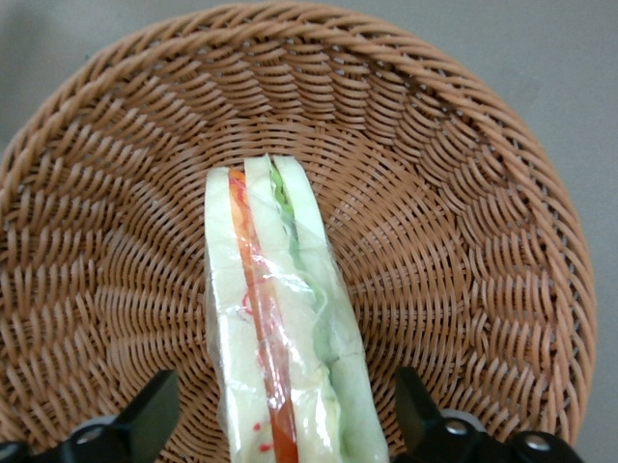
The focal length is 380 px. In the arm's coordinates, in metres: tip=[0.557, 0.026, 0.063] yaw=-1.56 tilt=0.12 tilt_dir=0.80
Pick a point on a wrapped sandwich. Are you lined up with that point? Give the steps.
Wrapped sandwich: pixel (285, 333)
Spot straight below the gripper: (284, 356)
Gap right in the picture ≈ 0.007 m
Gap up in the picture ≈ 0.024 m
Picture right, in the arm's axes = (cos(yaw), sin(yaw)) = (cos(-1.56), sin(-1.56)) = (0.011, -1.000)
Picture up, in the arm's axes = (-sin(yaw), cos(yaw)) = (1.000, 0.011)
Move = gap right * picture right + gap up * picture up = 0.007 * (0.011, -1.000) + 0.024 * (1.000, 0.011) = (0.024, -0.007) m
Target = tip + move = (0.557, 0.026) + (0.024, -0.007) = (0.581, 0.019) m
Distance to move = sqrt(0.024^2 + (-0.007)^2) = 0.025 m
Lined up (within 0.02 m)? 0.025 >= 0.02, so no
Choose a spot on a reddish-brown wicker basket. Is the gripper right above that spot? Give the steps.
Reddish-brown wicker basket: pixel (454, 184)
Spot straight below the gripper: (284, 356)
Gap right in the picture ≈ 0.083 m
Gap up in the picture ≈ 0.076 m
Picture right, in the arm's axes = (cos(yaw), sin(yaw)) = (cos(-1.56), sin(-1.56)) = (0.011, -1.000)
Picture up, in the arm's axes = (-sin(yaw), cos(yaw)) = (1.000, 0.011)
Move = gap right * picture right + gap up * picture up = 0.083 * (0.011, -1.000) + 0.076 * (1.000, 0.011) = (0.077, -0.082) m
Target = tip + move = (0.557, 0.026) + (0.077, -0.082) = (0.634, -0.056) m
Distance to move = sqrt(0.077^2 + (-0.082)^2) = 0.112 m
Lined up (within 0.02 m)? 0.112 >= 0.02, so no
